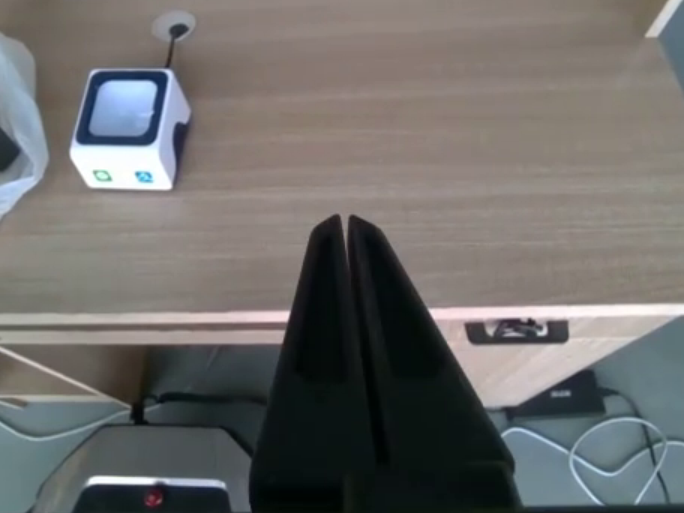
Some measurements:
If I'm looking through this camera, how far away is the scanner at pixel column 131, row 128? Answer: 46.7 centimeters
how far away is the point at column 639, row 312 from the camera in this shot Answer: 47.3 centimeters
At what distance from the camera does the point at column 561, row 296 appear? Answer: 46.1 centimeters
